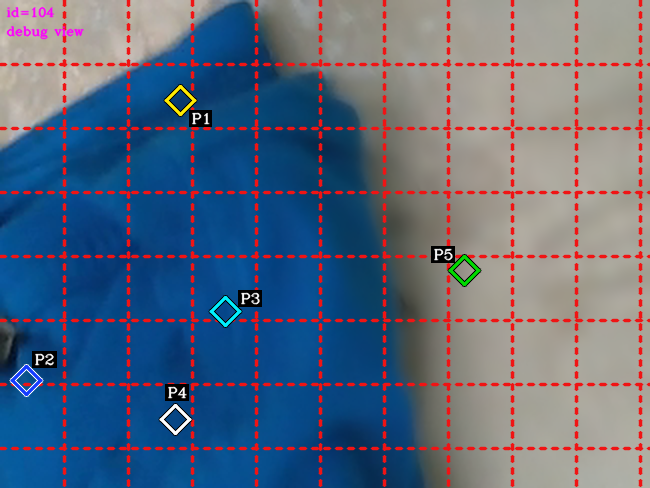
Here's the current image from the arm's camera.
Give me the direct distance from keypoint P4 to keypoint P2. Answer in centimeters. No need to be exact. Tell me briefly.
The 3D distance between keypoint P4 and keypoint P2 comes to 5 cm.
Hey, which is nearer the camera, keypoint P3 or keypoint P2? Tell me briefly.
Of keypoint P3 and keypoint P2, the camera is closer to keypoint P3.
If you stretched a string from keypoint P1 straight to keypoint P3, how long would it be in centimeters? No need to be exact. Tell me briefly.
Straight-line distance, keypoint P1 to keypoint P3: 6 cm.
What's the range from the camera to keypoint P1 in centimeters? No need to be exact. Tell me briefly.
Keypoint P1 lies at roughly 18 cm from the camera.
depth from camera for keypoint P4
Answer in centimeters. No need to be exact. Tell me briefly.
The camera is separated from keypoint P4 by 16 cm.
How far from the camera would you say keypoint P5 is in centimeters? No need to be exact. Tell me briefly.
Seen from the camera, keypoint P5 lies at a depth of 16 cm.
